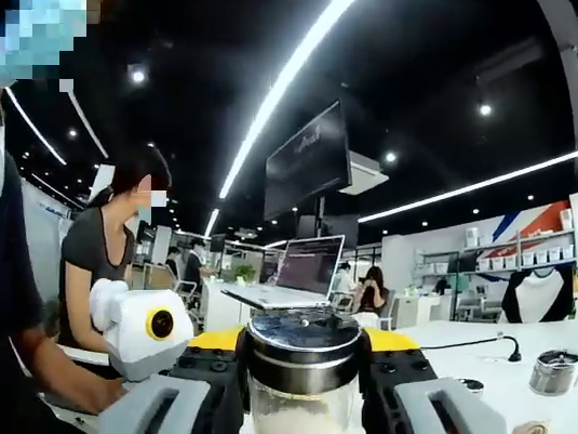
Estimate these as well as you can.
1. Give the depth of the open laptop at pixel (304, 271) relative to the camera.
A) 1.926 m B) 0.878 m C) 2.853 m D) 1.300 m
B) 0.878 m
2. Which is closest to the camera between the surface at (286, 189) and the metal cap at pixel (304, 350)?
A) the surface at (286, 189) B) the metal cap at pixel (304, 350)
B) the metal cap at pixel (304, 350)
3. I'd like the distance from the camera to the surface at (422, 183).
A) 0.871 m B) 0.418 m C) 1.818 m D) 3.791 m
D) 3.791 m
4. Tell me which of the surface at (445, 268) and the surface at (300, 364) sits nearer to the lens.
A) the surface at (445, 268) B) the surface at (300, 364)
B) the surface at (300, 364)
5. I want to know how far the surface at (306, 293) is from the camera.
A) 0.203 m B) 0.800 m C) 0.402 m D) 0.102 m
B) 0.800 m
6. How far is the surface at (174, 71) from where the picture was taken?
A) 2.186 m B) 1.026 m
A) 2.186 m
